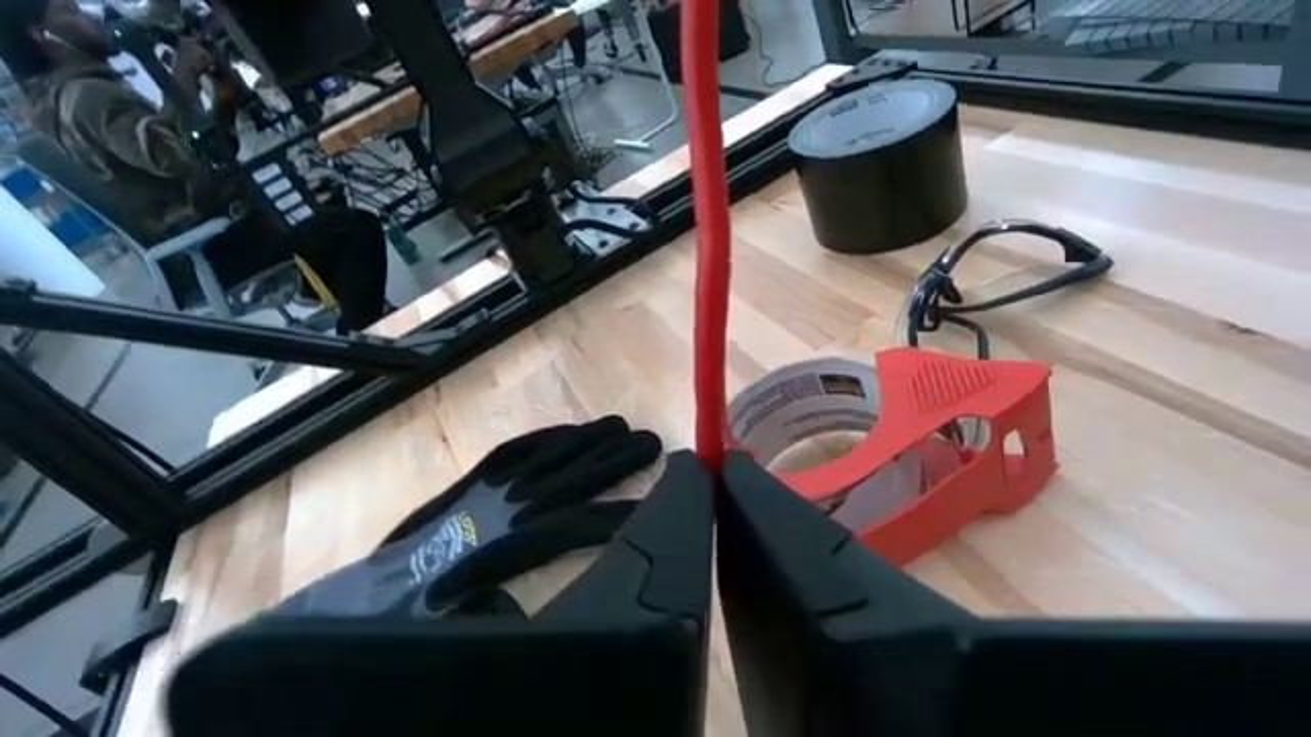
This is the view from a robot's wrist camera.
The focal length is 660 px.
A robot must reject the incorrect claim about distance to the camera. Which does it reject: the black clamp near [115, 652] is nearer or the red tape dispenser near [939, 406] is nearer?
the black clamp is nearer
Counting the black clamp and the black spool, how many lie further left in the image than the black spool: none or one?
one
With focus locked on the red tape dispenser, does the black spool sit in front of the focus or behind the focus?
behind the focus
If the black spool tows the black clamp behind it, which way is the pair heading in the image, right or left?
right
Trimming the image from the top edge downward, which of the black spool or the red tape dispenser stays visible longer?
the red tape dispenser
